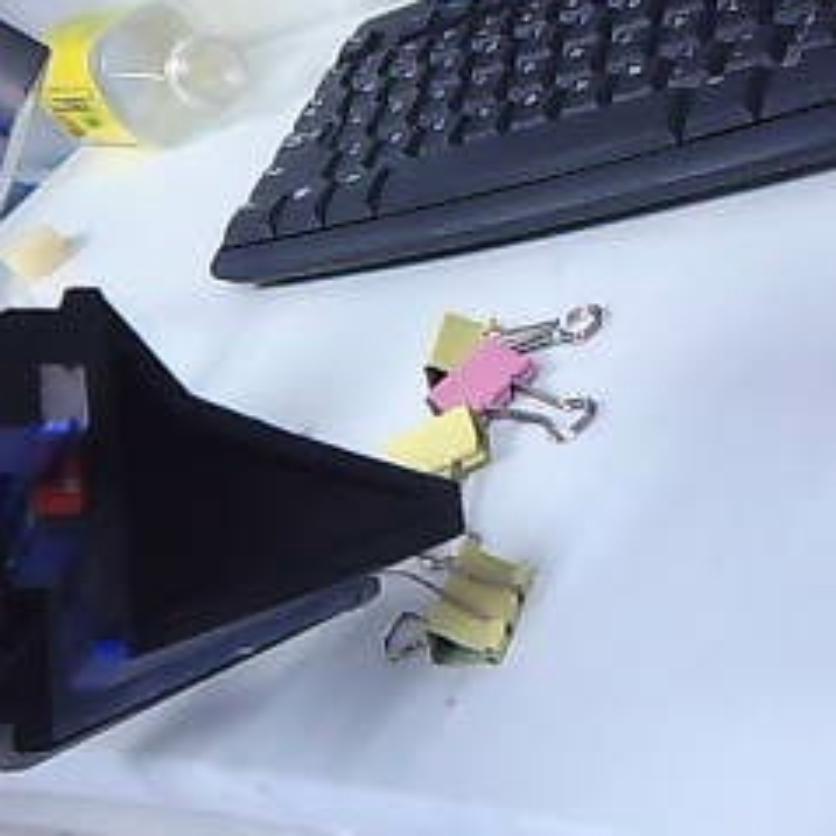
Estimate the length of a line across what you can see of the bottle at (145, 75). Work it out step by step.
Actual size ≈ 6.2 cm
Edge pixels: (145, 5), (145, 141)
Apparent size = 141 - 5 = 136 px
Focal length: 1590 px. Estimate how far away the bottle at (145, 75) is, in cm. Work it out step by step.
Distance = focal length × actual size / apparent size = 1590 × 6.2 / 136 = 72.5 cm
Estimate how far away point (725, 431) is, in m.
0.35
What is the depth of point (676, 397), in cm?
36.9
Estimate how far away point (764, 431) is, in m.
0.34
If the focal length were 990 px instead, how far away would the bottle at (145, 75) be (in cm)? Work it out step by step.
Distance = focal length × actual size / apparent size = 990 × 6.2 / 136 = 45.1 cm
